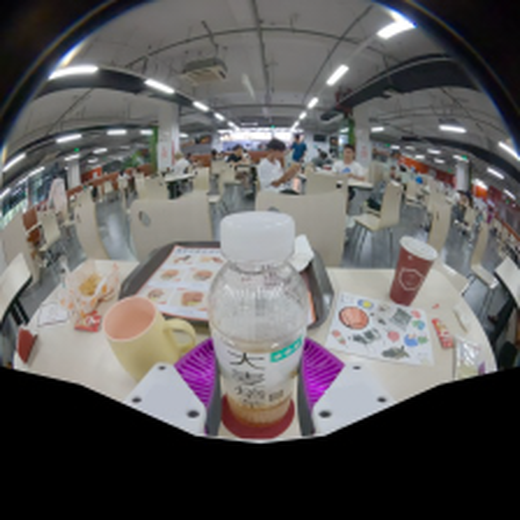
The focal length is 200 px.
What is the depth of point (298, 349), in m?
0.102
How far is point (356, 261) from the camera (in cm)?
216.4
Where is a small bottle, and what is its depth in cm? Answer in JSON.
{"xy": [258, 305], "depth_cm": 8.9}
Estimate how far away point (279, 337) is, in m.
0.090
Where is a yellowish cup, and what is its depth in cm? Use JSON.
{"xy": [156, 340], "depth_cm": 20.5}
